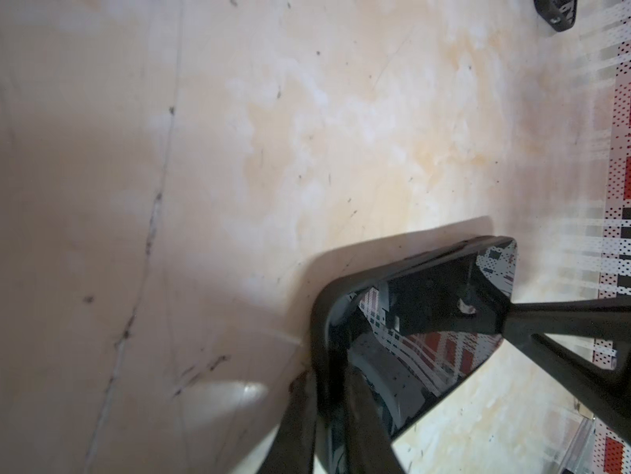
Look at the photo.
Pixel 467,111 and pixel 401,177: which of them is farther from the lens? Reply in plain English.
Farther: pixel 467,111
Estimate the distance between the camera and pixel 452,198. No need to be exact. Reply in plain English.
Somewhere near 144 mm.
the depth at pixel 560,243? No need to be exact. Reply in plain English.
The camera is 272 mm from pixel 560,243.
Need depth of pixel 355,312 from the camera. No need to be exact. Reply in plain English.
Roughly 94 mm.
Depth of pixel 453,137 from the viewer? No need to be exact. Reply in plain English.
The camera is 140 mm from pixel 453,137.
Quick sanity check: pixel 346,230 more than 230 mm out from the camera? Yes or no?
no
